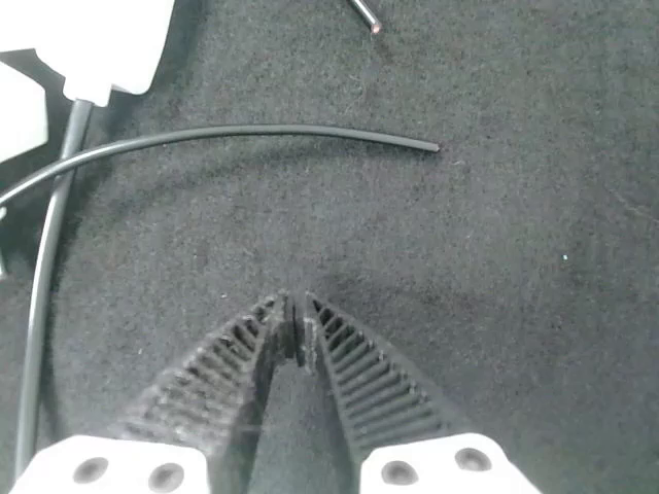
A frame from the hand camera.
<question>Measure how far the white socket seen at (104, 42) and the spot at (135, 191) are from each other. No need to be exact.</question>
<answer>In the real scene, the white socket seen at (104, 42) and the spot at (135, 191) are separated by 4 cm, point to point.</answer>
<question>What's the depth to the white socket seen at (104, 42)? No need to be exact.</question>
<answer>Seen from the camera, the white socket seen at (104, 42) lies at a depth of 13 cm.</answer>
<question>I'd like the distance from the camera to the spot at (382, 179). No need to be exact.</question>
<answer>The spot at (382, 179) has a depth from the camera of 14 cm.</answer>
